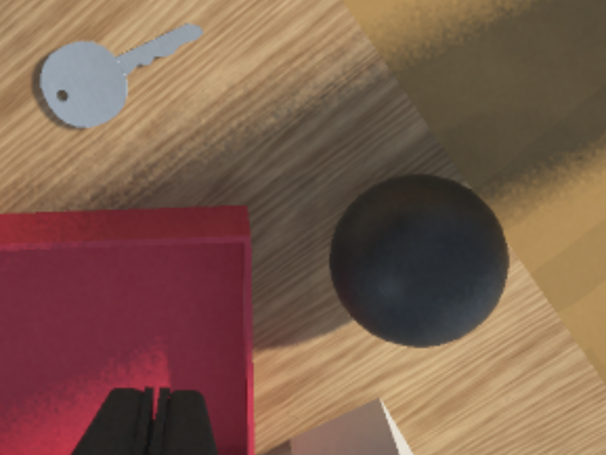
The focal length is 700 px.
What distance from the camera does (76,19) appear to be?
0.718 ft

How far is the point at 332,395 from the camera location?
11.29 inches

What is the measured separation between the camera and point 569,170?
0.261m

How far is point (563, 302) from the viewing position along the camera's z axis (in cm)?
28.2

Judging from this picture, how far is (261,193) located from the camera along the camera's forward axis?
249 millimetres

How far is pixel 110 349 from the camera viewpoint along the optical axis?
0.263 meters

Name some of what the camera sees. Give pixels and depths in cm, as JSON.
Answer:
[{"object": "ball", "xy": [418, 261], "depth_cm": 20.6}, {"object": "tray", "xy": [5, 344], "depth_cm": 25.7}, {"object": "key", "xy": [101, 76], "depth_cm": 22.3}]

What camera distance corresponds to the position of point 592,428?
12.13 inches

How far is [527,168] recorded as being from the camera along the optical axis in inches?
10.18
